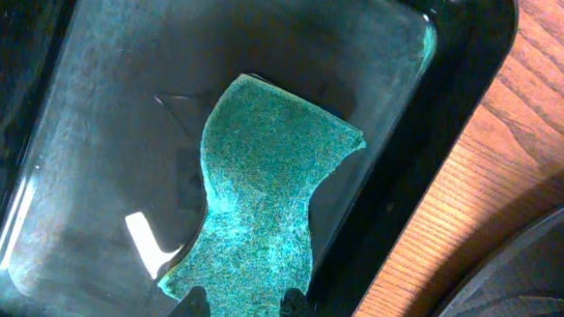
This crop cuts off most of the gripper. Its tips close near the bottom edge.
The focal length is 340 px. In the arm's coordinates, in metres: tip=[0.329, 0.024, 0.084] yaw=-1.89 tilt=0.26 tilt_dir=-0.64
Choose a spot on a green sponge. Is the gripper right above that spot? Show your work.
Green sponge: at (258, 197)
Going straight down, the gripper lands at: (230, 223)
Offset right in the picture ≈ 0.014 m
Offset up in the picture ≈ 0.013 m
Picture right, in the arm's axes = (cos(yaw), sin(yaw)) = (cos(-1.89), sin(-1.89)) = (-0.314, -0.949)
Picture up, in the arm's axes = (-sin(yaw), cos(yaw)) = (0.949, -0.314)
Move = offset right * picture right + offset up * picture up = 0.014 * (-0.314, -0.949) + 0.013 * (0.949, -0.314) = (0.008, -0.017) m
New position = tip + move = (0.329, 0.024) + (0.008, -0.017) = (0.337, 0.007) m
Length of the move = sqrt(0.008^2 + (-0.017)^2) = 0.019 m
Lined up (within 0.02 m)? 0.019 < 0.02, so yes
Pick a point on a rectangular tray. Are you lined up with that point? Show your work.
Rectangular tray: at (66, 155)
Going straight down, the gripper lands at: (230, 223)
Offset right in the picture ≈ -0.084 m
Offset up in the picture ≈ 0.031 m
Picture right, in the arm's axes = (cos(yaw), sin(yaw)) = (cos(-1.89), sin(-1.89)) = (-0.314, -0.949)
Picture up, in the arm's axes = (-sin(yaw), cos(yaw)) = (0.949, -0.314)
Move = offset right * picture right + offset up * picture up = -0.084 * (-0.314, -0.949) + 0.031 * (0.949, -0.314) = (0.056, 0.070) m
New position = tip + move = (0.329, 0.024) + (0.056, 0.070) = (0.385, 0.094) m
Length of the move = sqrt(0.056^2 + 0.070^2) = 0.090 m
Lined up (within 0.02 m)? 0.090 >= 0.02, so no
